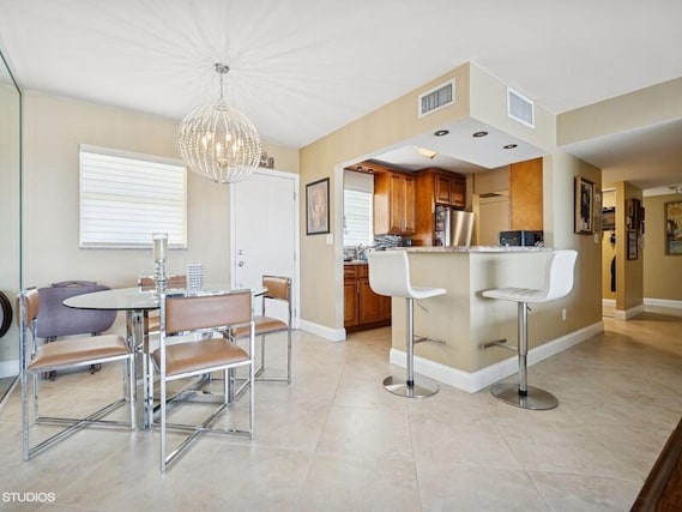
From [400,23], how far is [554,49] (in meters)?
1.17

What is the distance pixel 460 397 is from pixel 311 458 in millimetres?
1237

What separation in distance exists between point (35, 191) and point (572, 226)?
526cm

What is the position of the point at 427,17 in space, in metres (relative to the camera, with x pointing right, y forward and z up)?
(0.52, 2.04, 1.45)

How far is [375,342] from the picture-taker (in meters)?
3.85

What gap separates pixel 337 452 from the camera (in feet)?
5.62

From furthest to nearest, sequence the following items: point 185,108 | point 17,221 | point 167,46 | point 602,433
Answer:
point 185,108 → point 17,221 → point 167,46 → point 602,433

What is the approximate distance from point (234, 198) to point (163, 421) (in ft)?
9.37

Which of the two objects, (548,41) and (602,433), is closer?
(602,433)

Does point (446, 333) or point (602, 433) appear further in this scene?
point (446, 333)

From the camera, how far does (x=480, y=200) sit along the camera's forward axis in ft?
19.0

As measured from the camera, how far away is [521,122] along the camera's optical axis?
9.76 ft

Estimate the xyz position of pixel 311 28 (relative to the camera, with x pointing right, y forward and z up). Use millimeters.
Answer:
(-194, 2115, 1447)

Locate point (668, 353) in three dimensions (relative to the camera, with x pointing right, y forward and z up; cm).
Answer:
(332, 345, -99)

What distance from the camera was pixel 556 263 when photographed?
7.27 ft

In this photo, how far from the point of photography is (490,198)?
571 cm

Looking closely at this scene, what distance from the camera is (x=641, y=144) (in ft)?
11.3

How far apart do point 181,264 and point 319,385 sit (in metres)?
2.06

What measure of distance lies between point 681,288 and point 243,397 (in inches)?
316

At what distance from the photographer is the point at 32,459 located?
5.34ft

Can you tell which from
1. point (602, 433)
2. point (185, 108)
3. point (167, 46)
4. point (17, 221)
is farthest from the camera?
point (185, 108)

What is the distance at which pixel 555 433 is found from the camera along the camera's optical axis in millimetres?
1908

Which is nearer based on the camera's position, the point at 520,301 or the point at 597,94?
the point at 520,301
